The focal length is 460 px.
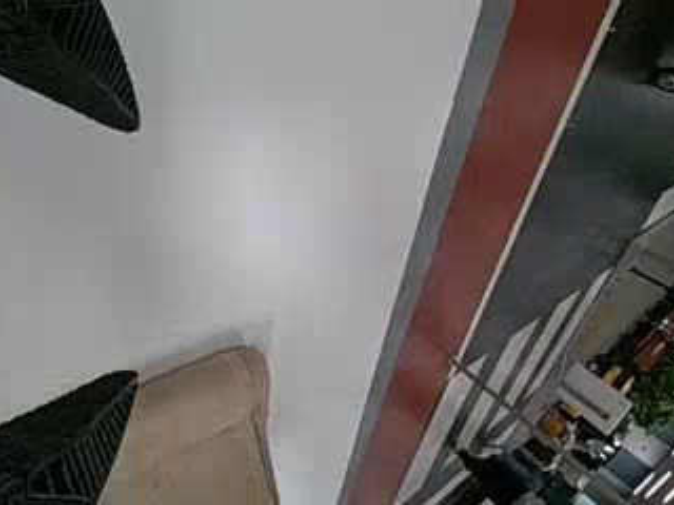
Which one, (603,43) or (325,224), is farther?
(603,43)

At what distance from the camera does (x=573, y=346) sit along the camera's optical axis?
658.9cm

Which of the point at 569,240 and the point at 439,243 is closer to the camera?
the point at 439,243

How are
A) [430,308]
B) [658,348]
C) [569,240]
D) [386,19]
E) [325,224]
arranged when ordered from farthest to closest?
[658,348] → [569,240] → [430,308] → [325,224] → [386,19]

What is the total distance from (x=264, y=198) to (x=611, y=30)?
2841 mm

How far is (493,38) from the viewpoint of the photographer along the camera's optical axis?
1828mm

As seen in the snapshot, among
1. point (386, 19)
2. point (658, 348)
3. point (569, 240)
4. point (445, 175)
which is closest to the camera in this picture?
point (386, 19)

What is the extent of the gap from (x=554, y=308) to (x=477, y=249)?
2.573 metres

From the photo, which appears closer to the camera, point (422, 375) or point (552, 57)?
point (552, 57)

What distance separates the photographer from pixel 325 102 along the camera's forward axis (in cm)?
33.1

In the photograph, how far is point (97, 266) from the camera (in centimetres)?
28.5

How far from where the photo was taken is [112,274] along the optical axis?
0.965ft

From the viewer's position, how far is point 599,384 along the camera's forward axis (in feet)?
22.391

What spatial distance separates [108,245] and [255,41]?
0.511 feet

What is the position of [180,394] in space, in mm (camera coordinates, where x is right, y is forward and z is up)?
(-131, 375, -119)

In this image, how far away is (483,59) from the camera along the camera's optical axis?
72.96 inches

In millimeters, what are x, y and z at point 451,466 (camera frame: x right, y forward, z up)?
(1403, 5635, -2629)

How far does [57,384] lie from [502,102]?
2.187m

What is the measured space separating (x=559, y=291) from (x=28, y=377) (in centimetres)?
493.7

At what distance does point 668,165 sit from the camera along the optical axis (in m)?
4.848

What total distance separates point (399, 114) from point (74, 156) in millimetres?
252

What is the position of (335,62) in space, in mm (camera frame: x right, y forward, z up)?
(-1, 318, 133)

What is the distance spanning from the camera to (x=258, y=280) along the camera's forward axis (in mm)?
386
